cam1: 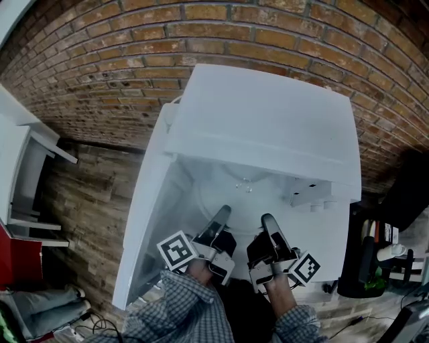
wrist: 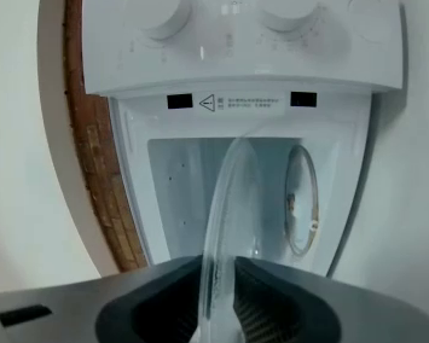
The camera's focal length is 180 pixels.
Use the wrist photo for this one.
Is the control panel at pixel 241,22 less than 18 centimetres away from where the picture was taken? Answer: Yep.
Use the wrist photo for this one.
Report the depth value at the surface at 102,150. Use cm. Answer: 56.8
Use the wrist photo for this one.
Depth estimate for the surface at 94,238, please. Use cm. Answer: 64.3
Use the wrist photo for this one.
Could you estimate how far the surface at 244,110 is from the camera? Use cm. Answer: 14.9
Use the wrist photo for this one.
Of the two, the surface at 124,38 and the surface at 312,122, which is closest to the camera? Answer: surface at 124,38
